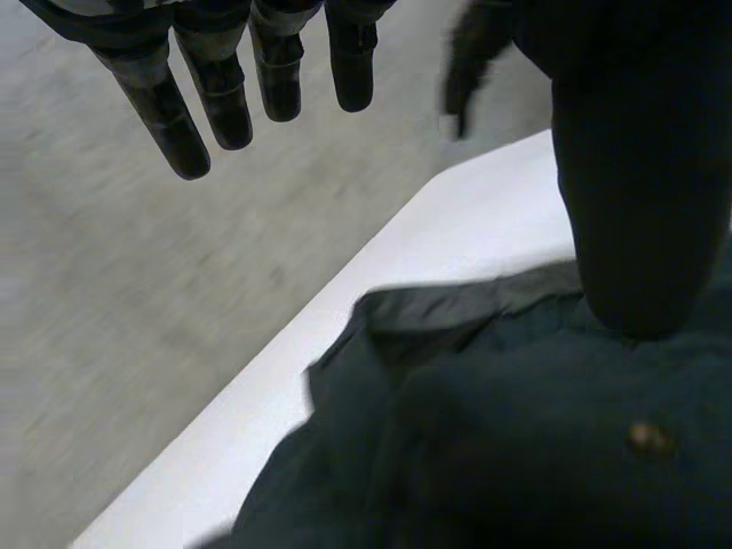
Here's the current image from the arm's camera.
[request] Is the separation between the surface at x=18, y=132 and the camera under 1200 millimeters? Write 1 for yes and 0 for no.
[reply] 1
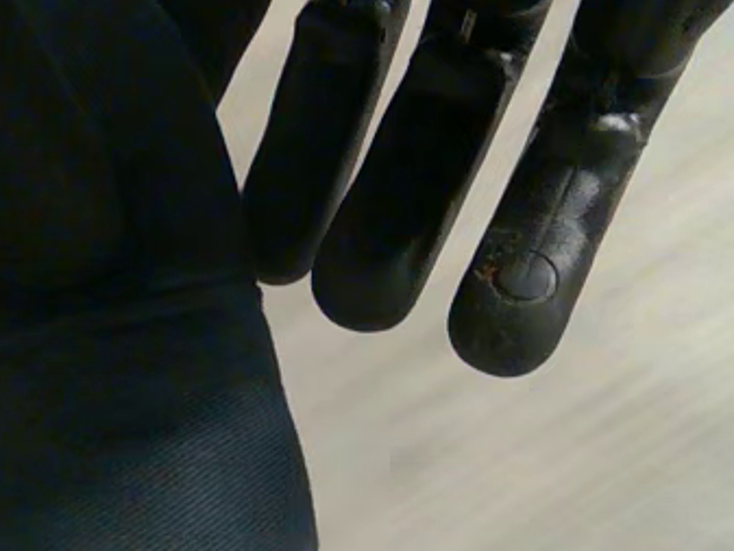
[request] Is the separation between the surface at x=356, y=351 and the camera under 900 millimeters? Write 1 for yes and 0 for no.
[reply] 1
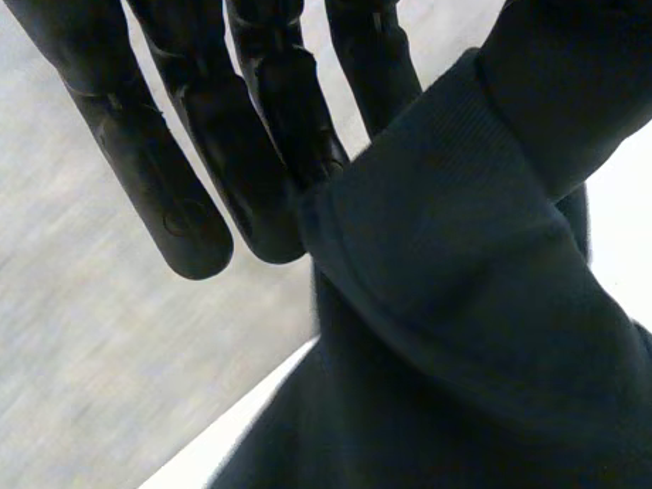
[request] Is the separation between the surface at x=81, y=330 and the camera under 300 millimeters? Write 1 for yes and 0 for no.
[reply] 0
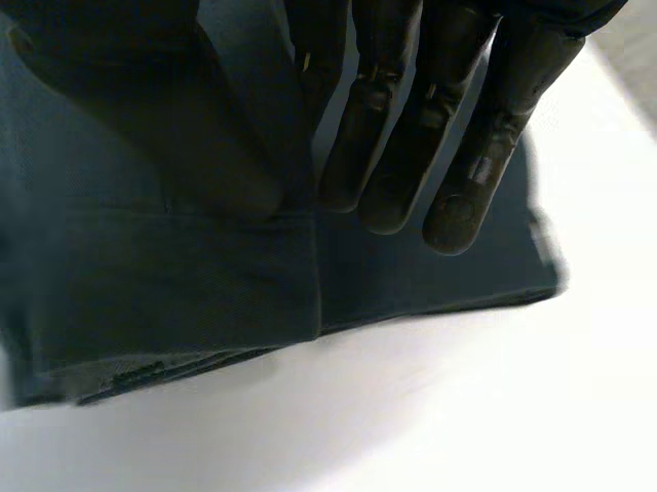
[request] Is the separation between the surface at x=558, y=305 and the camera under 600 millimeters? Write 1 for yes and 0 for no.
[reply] 1
